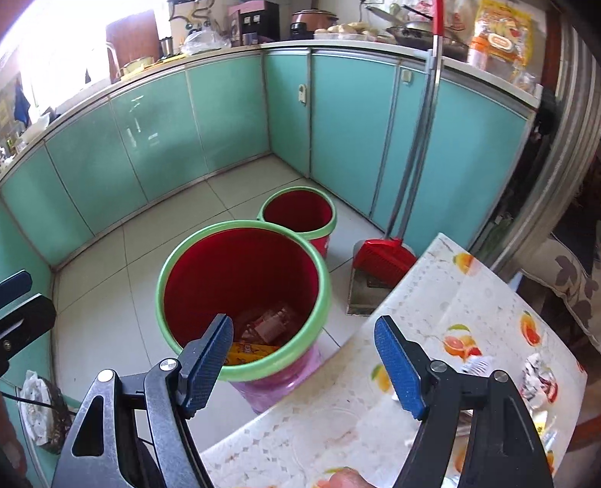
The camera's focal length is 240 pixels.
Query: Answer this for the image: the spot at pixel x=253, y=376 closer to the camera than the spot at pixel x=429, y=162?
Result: Yes.
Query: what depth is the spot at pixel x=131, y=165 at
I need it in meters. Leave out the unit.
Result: 0.950
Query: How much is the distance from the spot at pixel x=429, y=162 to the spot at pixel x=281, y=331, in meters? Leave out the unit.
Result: 0.646
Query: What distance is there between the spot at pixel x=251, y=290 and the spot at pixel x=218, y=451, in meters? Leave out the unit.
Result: 0.330
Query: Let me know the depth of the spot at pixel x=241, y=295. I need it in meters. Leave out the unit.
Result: 0.473
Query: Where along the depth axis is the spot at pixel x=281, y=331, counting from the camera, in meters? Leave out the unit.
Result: 0.453
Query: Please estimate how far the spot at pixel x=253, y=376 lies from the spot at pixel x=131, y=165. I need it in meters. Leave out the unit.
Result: 1.239
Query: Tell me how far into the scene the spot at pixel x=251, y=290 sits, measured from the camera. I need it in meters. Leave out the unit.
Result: 0.477
